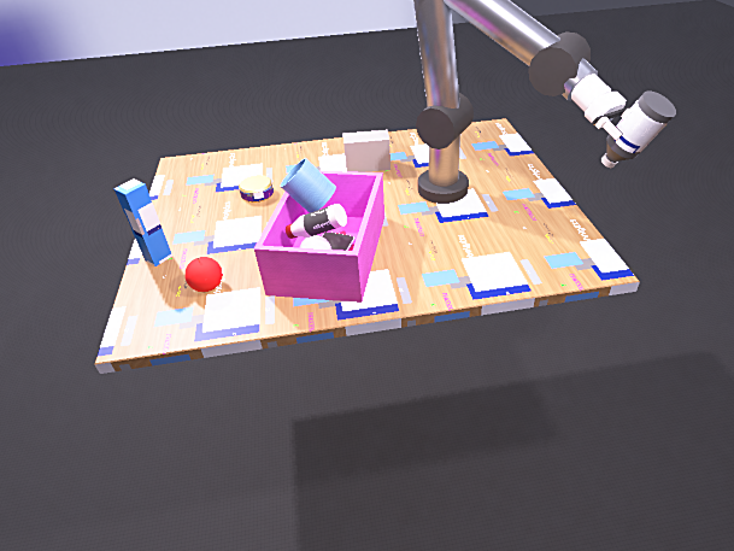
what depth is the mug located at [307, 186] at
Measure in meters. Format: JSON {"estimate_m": 1.1}
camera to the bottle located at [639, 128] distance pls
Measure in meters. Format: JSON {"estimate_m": 1.0}
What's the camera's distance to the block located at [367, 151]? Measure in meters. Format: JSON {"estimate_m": 1.4}
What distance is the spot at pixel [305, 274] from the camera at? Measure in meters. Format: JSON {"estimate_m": 1.0}
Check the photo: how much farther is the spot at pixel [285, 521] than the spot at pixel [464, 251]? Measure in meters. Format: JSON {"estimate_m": 0.4}
